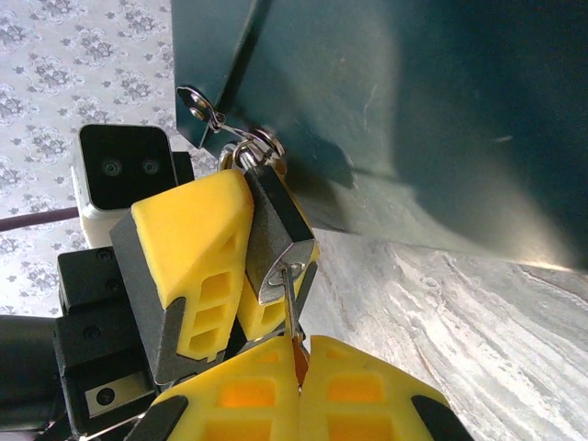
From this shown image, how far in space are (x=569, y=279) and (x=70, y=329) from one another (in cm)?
18.1

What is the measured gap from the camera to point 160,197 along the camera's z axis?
10.5 centimetres

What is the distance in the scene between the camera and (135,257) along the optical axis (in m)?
0.111

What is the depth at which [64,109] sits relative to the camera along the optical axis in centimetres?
60.6

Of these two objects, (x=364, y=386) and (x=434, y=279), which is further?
(x=434, y=279)

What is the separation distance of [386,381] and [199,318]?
6.4 centimetres

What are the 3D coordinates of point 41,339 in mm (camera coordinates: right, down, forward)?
(-132, 62, 185)

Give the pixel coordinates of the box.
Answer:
(413, 110)

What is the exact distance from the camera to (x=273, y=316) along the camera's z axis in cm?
13.1

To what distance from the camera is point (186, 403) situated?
0.062m

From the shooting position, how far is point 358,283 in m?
0.271

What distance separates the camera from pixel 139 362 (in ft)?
0.457

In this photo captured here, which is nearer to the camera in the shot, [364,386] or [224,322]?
[364,386]

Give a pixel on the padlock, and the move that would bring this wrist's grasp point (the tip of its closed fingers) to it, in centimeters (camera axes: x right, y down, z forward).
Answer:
[274,230], offset (-0.7, -3.3, 0.2)

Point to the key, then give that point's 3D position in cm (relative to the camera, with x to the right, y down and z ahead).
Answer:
(292,308), at (-0.1, 2.3, 9.6)

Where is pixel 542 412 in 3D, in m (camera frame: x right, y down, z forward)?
(0.091, 0.071, 0.131)

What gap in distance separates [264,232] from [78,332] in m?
0.089

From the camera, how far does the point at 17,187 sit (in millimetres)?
595

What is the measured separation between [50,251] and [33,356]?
20.66 inches

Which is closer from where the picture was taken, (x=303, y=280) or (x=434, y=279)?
(x=303, y=280)
